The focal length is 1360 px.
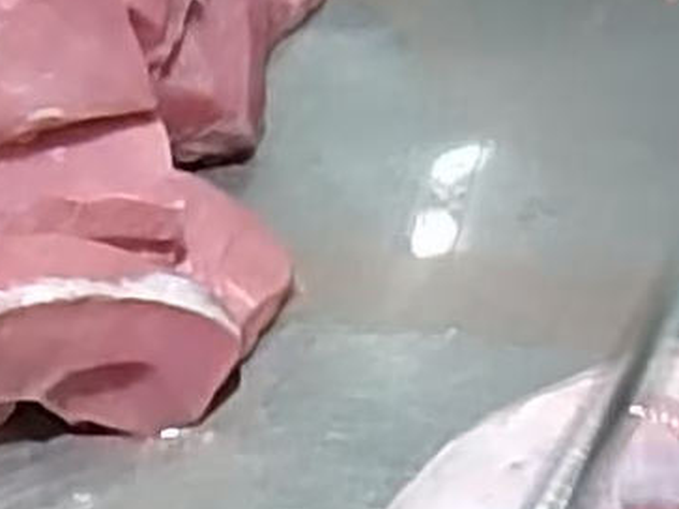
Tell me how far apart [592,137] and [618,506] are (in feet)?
0.991

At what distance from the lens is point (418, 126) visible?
0.917 metres

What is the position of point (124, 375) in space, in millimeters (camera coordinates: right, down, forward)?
(-118, 66, 735)

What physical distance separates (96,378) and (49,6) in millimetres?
201

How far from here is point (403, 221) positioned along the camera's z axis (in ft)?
2.825

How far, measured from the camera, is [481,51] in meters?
0.963

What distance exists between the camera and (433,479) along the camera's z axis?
0.697 metres

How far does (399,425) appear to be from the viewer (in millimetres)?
773

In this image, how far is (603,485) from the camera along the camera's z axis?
68.6 centimetres

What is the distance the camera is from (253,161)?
2.920 ft

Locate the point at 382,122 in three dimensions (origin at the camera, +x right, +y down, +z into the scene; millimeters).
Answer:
(27, -87, 917)

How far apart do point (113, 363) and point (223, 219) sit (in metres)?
0.131

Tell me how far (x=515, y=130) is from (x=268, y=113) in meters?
0.163

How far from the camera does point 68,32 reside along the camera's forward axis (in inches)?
28.46

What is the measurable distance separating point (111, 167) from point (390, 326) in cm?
19.1

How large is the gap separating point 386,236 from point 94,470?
0.781 ft

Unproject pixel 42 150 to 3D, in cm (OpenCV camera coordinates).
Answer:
(-16.5, -5.8, 74.5)

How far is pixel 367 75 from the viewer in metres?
0.944
